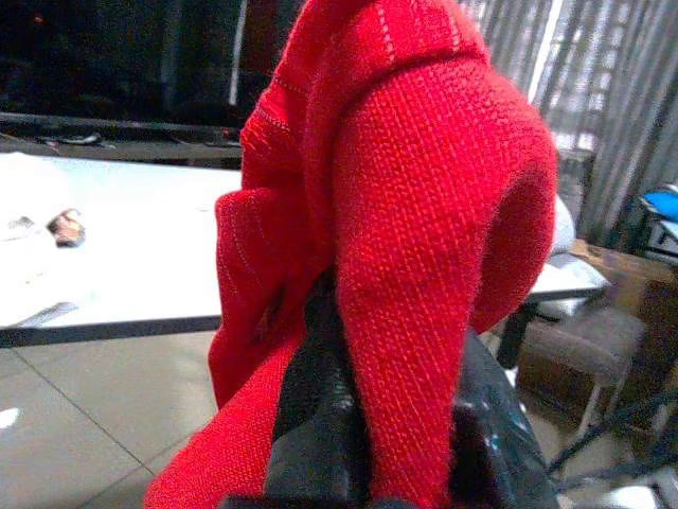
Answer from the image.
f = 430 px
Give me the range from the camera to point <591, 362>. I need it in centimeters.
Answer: Estimated at 111.0 cm.
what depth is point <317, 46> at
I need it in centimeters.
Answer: It's 7.5 cm away.
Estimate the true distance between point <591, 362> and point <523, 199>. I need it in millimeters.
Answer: Estimated: 1250 mm.
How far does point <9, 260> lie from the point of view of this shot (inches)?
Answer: I'd estimate 13.8 in.
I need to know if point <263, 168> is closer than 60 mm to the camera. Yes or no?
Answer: no
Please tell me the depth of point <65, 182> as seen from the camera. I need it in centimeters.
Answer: Maybe 50.6 cm.
